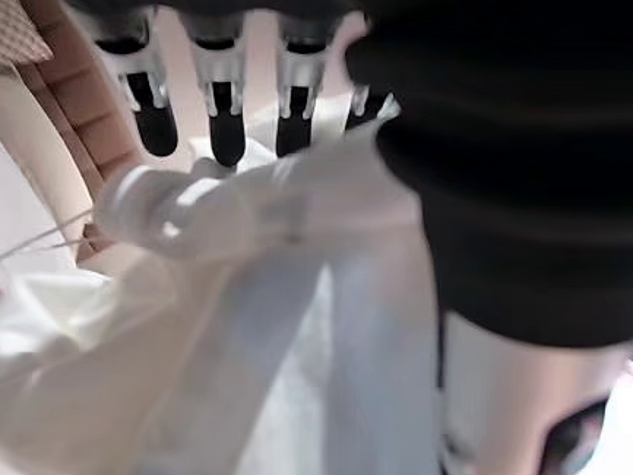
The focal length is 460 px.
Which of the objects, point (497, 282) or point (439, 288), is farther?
point (439, 288)

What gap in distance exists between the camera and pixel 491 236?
0.074m

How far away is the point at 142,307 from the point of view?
0.604ft

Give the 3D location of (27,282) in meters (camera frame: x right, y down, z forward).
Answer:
(-0.134, 0.021, 0.201)

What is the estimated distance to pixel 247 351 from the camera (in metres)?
0.135

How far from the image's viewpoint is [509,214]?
0.068 meters

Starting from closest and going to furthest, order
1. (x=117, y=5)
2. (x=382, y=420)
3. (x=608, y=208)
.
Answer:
(x=608, y=208), (x=117, y=5), (x=382, y=420)

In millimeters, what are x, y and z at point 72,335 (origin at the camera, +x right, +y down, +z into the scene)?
(-103, 41, 181)

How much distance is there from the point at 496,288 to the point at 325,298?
73 millimetres

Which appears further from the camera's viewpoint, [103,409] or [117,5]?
[103,409]

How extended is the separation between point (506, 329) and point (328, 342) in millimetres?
58

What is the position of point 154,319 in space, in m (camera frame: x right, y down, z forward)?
(-0.067, 0.034, 0.181)

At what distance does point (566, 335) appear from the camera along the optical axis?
0.314 ft

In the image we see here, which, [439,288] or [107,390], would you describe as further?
[107,390]

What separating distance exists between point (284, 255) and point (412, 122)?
77 mm

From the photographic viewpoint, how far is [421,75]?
0.067m

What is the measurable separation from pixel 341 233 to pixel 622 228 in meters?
0.092

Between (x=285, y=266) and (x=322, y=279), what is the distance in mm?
13

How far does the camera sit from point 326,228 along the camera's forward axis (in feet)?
0.490

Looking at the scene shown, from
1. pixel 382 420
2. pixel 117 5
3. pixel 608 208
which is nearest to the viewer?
pixel 608 208

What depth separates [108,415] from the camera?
171 mm

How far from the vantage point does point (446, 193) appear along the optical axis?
0.074 metres
